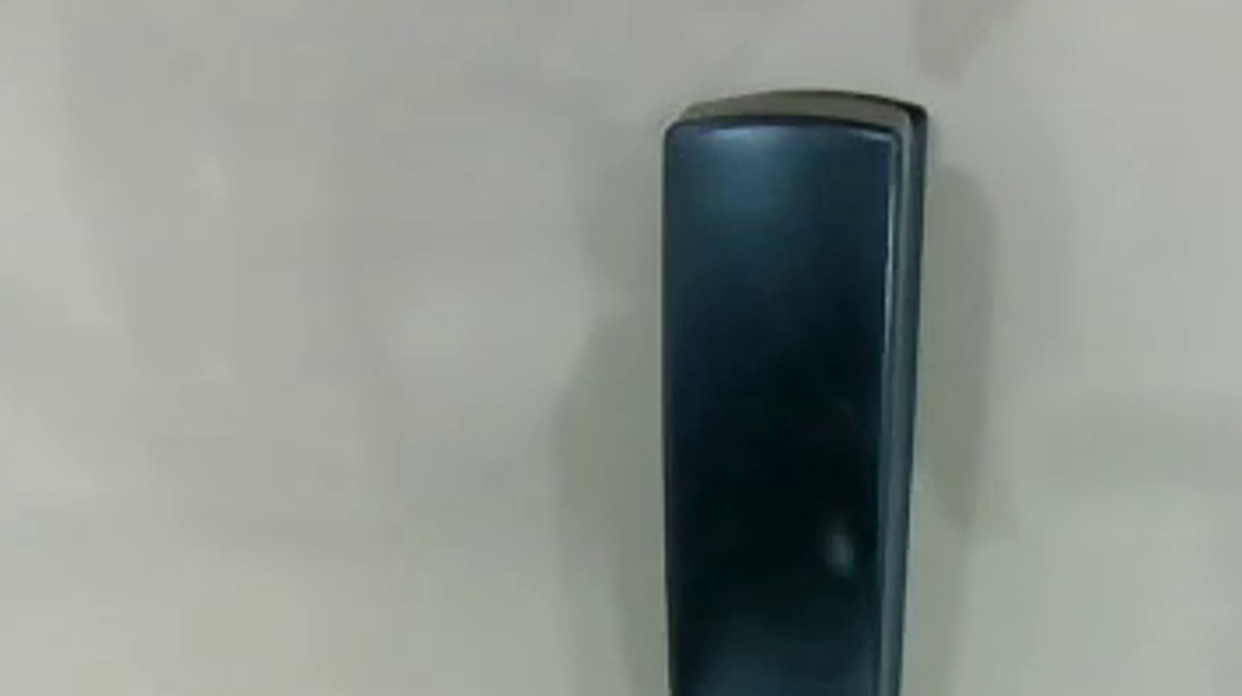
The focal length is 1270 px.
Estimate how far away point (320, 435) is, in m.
0.206
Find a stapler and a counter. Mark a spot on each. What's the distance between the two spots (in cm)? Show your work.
Stapler: at (792, 547), depth ≈ 15.4 cm
Counter: at (99, 354), depth ≈ 20.7 cm
Difference across the image ≈ 13.1 cm
Depth difference = 20.7 - 15.4 = 5.3 cm
Straight-line distance = sqrt(difference across the image^2 + depth difference^2) = sqrt(13.1^2 + 5.3^2) = 14.1 cm
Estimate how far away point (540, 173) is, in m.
0.194
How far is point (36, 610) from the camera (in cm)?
21.8
